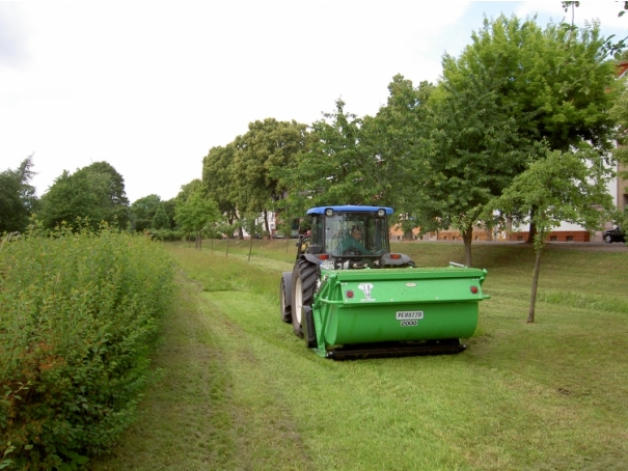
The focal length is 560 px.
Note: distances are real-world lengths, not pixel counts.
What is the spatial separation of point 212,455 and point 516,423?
8.89ft

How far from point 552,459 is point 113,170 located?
79.9 m

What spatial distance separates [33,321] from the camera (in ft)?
11.7

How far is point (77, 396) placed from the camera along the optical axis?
3367 millimetres

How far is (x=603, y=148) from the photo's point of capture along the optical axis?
22469 mm

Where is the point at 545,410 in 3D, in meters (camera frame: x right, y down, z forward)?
(2.23, 1.68, 5.36)

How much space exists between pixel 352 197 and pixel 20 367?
14517mm

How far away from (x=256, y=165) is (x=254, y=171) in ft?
1.95

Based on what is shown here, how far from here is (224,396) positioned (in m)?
5.94

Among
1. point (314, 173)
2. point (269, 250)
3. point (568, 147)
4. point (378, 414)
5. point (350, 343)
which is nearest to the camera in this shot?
point (378, 414)

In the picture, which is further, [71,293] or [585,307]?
[585,307]

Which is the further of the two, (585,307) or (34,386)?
(585,307)

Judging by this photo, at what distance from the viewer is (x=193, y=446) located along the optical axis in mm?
4578

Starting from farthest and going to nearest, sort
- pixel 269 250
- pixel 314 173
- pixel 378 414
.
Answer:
pixel 269 250, pixel 314 173, pixel 378 414

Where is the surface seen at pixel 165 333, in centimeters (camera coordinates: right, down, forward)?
(-220, 145, 825)

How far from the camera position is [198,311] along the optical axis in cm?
1212

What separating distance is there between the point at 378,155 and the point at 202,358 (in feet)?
37.1

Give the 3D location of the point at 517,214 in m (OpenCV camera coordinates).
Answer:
(7.70, -0.80, 21.05)

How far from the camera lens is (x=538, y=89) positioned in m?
21.8

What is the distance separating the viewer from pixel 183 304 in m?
12.2

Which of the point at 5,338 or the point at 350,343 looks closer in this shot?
the point at 5,338

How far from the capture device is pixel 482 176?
20922 millimetres

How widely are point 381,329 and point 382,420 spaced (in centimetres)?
221
